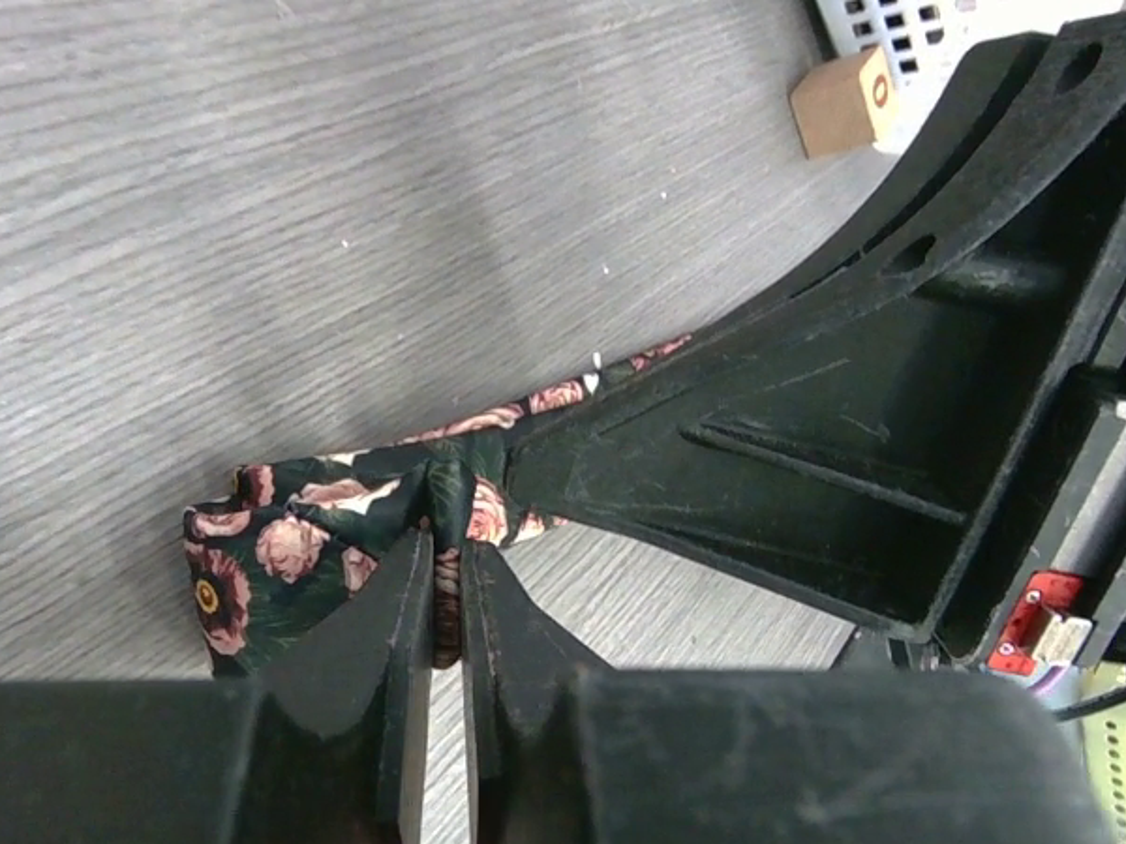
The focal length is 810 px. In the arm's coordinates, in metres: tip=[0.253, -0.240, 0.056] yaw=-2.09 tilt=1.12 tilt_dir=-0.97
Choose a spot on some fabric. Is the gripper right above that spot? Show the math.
Fabric: at (288, 542)
Going straight down, the gripper lands at: (307, 542)
Error right in the image ~ -0.023 m
Error up in the image ~ 0.002 m
Image right, in the arm's axes = (cos(yaw), sin(yaw)) = (cos(-2.09), sin(-2.09)) = (-0.496, -0.868)
Image up, in the arm's axes = (-sin(yaw), cos(yaw)) = (0.868, -0.496)
Move = error right * image right + error up * image up = -0.023 * (-0.496, -0.868) + 0.002 * (0.868, -0.496) = (0.013, 0.019) m
Target = tip + move = (0.253, -0.240) + (0.013, 0.019) = (0.266, -0.221) m
Distance to move = sqrt(0.013**2 + 0.019**2) = 0.023 m
Lined up (within 0.02 m)? 0.023 >= 0.02, so no
